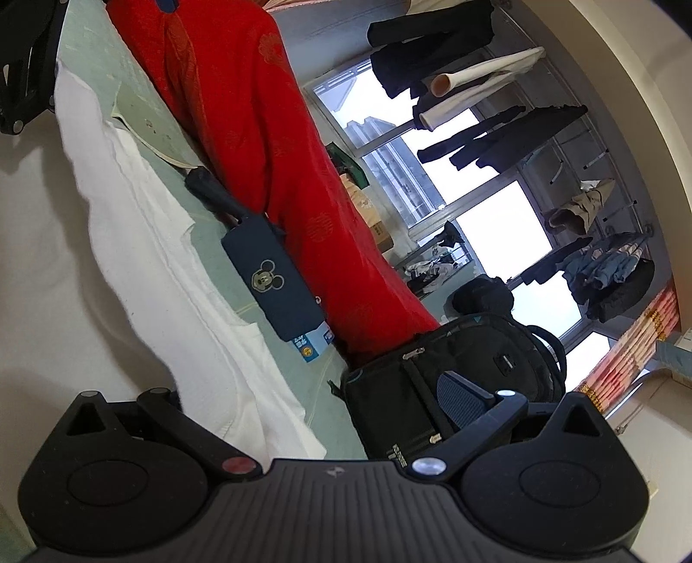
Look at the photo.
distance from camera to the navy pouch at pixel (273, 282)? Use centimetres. 47.4 centimetres
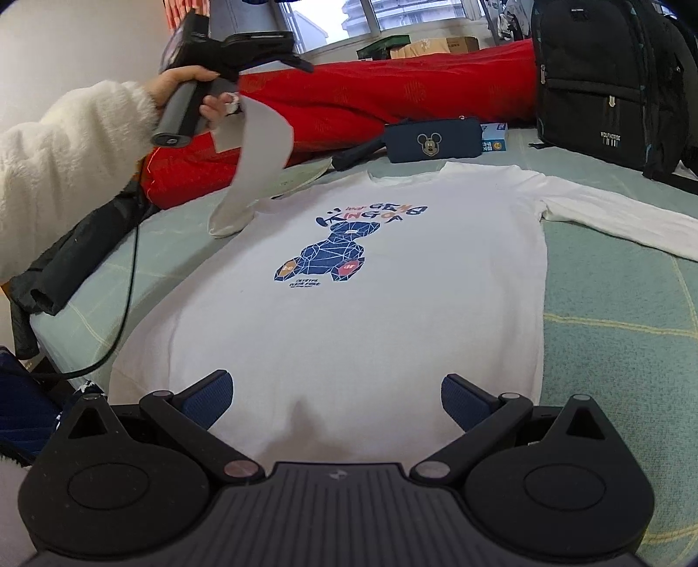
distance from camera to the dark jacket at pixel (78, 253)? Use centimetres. 63.6 centimetres
